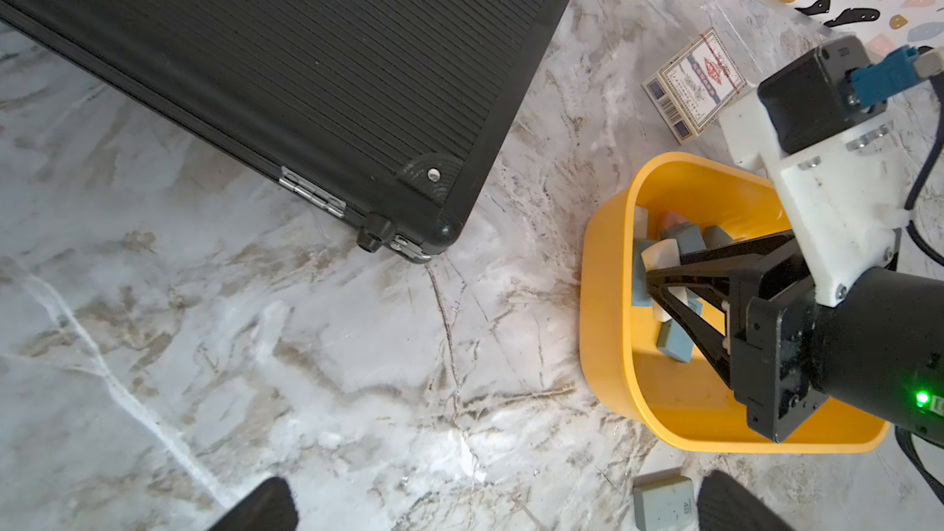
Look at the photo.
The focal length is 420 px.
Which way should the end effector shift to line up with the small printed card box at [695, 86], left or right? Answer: right
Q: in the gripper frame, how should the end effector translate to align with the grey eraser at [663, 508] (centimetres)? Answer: 11.2 right and 18.0 down
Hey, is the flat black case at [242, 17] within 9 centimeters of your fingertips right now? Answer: no
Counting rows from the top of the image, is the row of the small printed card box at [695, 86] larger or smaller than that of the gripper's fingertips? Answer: smaller
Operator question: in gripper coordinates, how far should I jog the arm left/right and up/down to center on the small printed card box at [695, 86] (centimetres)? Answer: 16.1 right and 4.9 up
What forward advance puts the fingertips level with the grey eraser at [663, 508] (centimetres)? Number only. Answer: 11.8
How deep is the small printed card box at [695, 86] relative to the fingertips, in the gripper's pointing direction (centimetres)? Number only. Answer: 30.2
